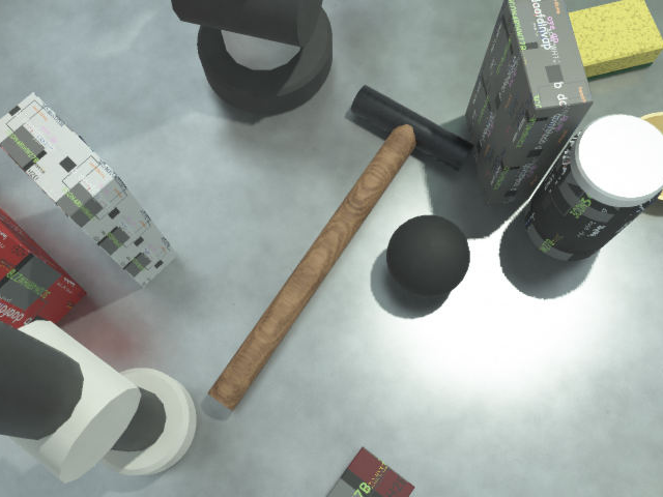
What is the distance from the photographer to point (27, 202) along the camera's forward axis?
0.605 meters

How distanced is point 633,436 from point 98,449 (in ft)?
1.301

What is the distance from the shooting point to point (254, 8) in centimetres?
50.7

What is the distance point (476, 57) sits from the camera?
0.643m

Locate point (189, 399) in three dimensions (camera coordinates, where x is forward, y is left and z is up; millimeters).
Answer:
(531, 111, -117)

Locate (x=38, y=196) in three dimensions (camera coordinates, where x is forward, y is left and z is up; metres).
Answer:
(0.607, 0.263, 0.047)

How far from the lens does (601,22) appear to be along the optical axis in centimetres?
61.6

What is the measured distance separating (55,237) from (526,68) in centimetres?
41.1

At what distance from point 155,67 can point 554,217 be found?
15.23 inches

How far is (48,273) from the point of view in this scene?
50.7 centimetres

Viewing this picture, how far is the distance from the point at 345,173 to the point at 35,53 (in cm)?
32.5

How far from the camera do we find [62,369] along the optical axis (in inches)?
12.65

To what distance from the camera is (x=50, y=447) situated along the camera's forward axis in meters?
0.337

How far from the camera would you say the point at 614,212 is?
47.2 cm

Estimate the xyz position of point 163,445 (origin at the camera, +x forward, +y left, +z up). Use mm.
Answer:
(504, 125, -146)

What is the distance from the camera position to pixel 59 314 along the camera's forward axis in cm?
56.3
